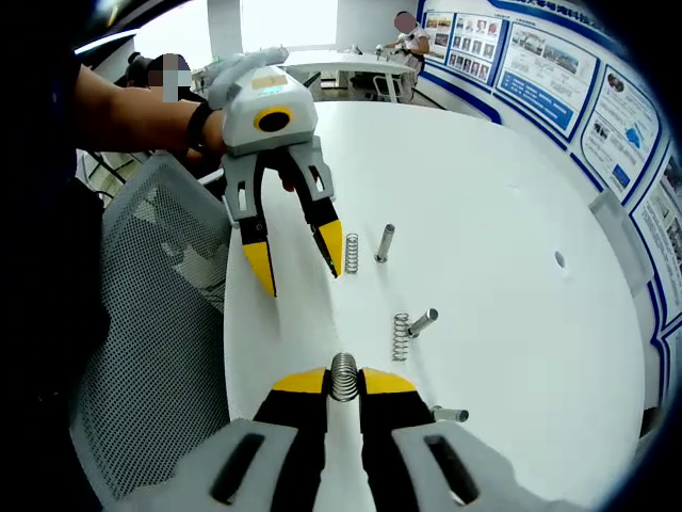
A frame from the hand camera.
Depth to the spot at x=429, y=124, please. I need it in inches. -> around 21.4 inches
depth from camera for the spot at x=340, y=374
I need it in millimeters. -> around 116 millimeters
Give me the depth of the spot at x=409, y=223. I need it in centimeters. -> around 31.7 centimeters
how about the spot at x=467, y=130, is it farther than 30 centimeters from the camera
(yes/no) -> yes
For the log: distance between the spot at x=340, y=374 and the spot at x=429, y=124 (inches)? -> around 27.2 inches
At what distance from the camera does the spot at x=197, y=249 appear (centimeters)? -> around 25.2 centimeters
